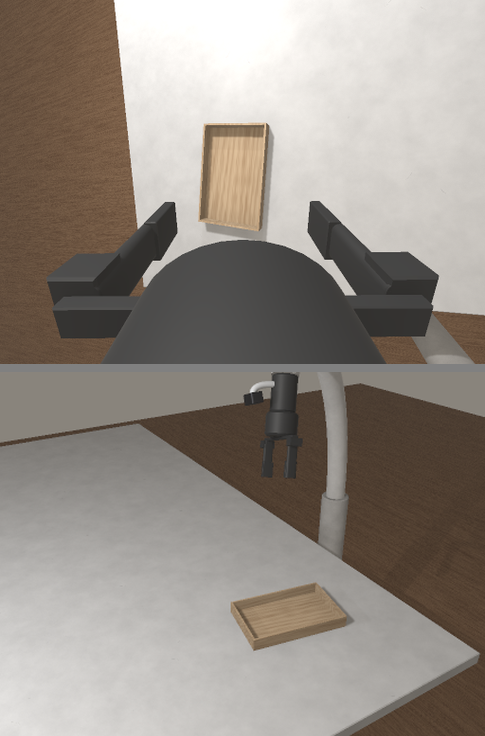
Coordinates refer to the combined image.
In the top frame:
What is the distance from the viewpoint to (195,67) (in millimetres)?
505

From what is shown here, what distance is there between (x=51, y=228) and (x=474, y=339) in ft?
10.29

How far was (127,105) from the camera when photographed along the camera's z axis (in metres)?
0.58

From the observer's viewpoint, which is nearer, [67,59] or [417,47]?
[417,47]

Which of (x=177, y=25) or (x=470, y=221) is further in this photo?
(x=177, y=25)

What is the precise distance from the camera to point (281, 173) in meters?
0.44

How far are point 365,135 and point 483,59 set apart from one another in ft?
0.65

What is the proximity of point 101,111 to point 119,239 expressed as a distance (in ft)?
3.54

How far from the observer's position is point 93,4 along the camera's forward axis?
1744 millimetres

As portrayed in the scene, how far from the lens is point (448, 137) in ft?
1.15

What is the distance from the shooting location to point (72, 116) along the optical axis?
186.9cm

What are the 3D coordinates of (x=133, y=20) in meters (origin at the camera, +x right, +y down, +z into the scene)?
(-0.292, -0.435, 0.562)

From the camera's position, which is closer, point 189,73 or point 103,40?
point 189,73

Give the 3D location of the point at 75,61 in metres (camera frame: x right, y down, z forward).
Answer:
(-1.460, -1.061, 1.832)

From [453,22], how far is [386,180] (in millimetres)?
275

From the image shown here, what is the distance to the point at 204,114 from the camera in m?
0.50

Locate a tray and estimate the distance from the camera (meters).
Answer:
(233, 174), 0.478 meters

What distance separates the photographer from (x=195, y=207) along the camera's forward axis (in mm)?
517
